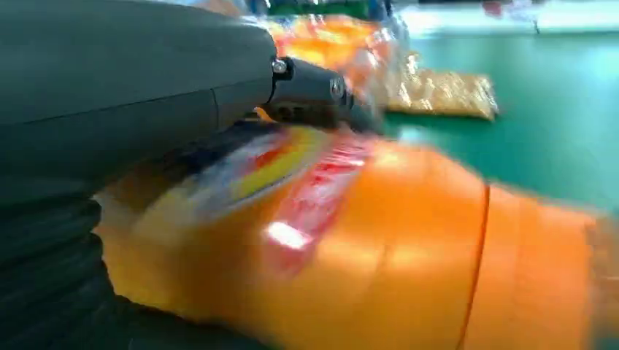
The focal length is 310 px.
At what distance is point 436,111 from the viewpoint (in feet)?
0.899
